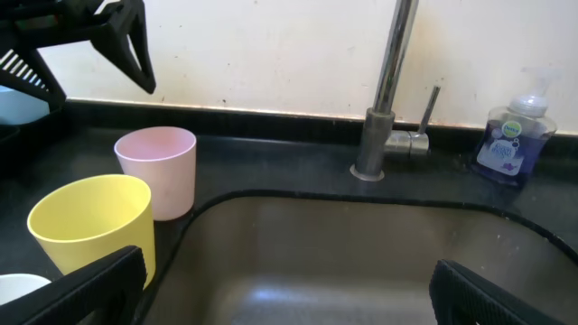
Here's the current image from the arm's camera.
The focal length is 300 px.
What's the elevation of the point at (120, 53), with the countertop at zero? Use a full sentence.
Measured up from the countertop, the point at (120, 53) is at 0.173 m.
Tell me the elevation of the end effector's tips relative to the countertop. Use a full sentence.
To bring its tips level with the countertop, the hand must descend 0.148 m.
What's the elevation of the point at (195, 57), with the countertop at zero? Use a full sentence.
Measured up from the countertop, the point at (195, 57) is at 0.118 m.
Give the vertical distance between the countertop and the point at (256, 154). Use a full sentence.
The point at (256, 154) is 0.000 m above the countertop.
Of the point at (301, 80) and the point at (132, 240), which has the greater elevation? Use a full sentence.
Of the point at (301, 80) and the point at (132, 240), the point at (301, 80) is higher.
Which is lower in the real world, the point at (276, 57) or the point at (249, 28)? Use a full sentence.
The one that's lower is the point at (276, 57).
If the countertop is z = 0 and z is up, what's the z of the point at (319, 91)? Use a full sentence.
Relative to the countertop, the height of the point at (319, 91) is 0.081 m.
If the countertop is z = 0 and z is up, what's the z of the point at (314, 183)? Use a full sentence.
The point at (314, 183) is 0.000 m above the countertop.
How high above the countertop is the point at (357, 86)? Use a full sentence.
Relative to the countertop, the height of the point at (357, 86) is 0.092 m.
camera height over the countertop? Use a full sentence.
The lens's height over the countertop is 0.229 m.
